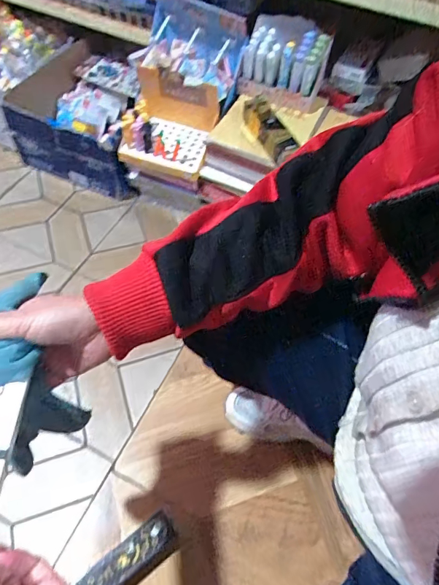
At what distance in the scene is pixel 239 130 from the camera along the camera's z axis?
851 millimetres

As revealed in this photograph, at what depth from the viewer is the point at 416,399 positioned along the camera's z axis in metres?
0.247

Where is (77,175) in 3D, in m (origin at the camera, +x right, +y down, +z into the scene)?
(-0.349, -0.288, 1.027)

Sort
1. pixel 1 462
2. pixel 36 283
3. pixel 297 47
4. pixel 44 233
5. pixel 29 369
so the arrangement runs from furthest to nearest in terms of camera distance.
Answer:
pixel 44 233, pixel 297 47, pixel 36 283, pixel 29 369, pixel 1 462

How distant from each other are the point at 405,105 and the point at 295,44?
62.5 centimetres

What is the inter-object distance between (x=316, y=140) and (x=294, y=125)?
1.920 ft

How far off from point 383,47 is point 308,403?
799 mm

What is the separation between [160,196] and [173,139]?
14.6 cm

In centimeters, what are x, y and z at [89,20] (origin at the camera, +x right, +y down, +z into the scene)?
(-31.3, -65.6, 100.6)

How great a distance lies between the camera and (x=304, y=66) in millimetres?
828

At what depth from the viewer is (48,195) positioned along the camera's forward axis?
100.9 cm

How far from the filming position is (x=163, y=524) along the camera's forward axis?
2.046 feet

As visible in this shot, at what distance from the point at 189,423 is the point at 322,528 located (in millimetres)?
274

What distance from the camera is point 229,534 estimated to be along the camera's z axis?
2.159 feet

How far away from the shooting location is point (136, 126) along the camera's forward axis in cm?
85.3

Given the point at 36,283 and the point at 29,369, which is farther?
the point at 36,283

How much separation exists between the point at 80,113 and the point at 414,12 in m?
0.767

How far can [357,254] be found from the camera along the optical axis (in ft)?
1.136

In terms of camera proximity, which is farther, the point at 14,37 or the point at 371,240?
the point at 14,37

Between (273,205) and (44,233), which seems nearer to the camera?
(273,205)

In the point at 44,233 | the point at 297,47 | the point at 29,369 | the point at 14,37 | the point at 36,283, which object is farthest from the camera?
the point at 14,37

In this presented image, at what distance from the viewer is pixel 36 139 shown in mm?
979

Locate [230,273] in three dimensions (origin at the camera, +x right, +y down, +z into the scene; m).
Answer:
(0.010, -0.017, 0.375)
